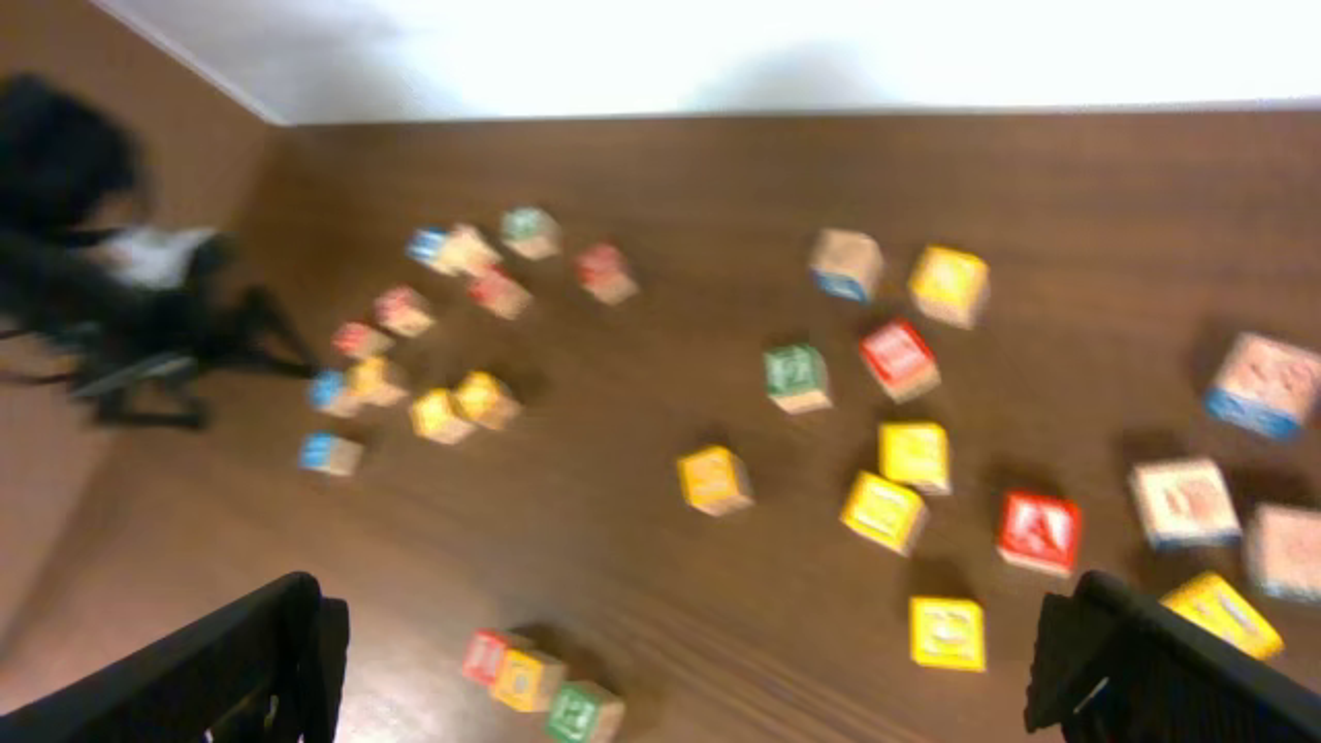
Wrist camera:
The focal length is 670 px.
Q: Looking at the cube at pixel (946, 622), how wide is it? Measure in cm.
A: 3.2
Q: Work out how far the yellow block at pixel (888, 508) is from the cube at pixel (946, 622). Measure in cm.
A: 6.1
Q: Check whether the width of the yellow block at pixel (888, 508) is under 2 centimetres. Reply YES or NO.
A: NO.
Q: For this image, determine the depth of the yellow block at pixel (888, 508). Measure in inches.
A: 13.9
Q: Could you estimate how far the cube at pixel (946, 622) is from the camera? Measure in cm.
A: 32.2
